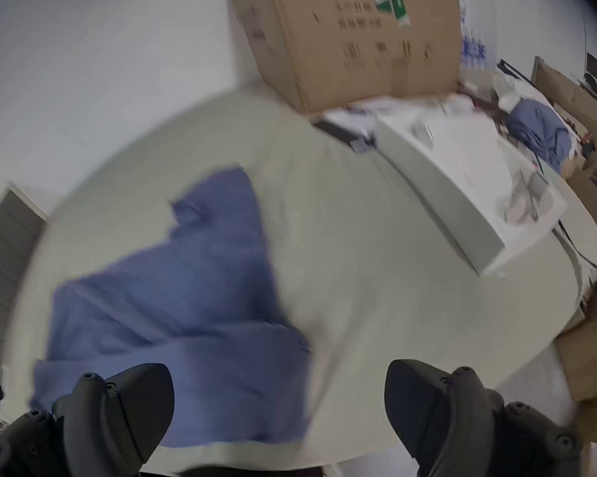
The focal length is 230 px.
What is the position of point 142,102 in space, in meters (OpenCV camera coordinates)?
(-0.676, -0.647, 0.754)

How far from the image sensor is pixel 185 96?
822 mm

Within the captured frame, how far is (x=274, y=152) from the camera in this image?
43.1cm

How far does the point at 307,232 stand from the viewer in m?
0.303

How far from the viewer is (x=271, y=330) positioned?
0.733 ft

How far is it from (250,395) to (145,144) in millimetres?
931

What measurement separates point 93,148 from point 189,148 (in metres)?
0.790

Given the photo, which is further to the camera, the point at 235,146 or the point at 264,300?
the point at 235,146

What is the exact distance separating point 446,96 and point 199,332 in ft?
2.784

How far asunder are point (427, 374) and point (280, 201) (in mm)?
312

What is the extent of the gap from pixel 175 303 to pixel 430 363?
1.030 feet

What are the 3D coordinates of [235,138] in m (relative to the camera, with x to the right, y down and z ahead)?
(-0.148, -0.246, 0.509)

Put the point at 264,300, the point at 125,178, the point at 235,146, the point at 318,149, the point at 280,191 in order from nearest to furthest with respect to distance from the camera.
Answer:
1. the point at 264,300
2. the point at 280,191
3. the point at 318,149
4. the point at 235,146
5. the point at 125,178

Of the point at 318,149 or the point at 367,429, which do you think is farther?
the point at 318,149

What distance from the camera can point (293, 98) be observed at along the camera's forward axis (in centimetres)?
53.5

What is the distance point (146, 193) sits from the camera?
1.535 feet

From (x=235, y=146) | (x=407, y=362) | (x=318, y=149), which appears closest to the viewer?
(x=407, y=362)

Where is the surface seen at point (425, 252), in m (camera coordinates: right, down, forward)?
(0.156, 0.014, 0.254)

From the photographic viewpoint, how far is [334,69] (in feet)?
1.434

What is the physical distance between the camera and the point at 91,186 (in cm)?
68.8

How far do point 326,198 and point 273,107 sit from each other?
0.423 metres

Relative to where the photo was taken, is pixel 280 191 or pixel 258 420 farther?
pixel 280 191

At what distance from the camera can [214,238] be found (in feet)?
1.012
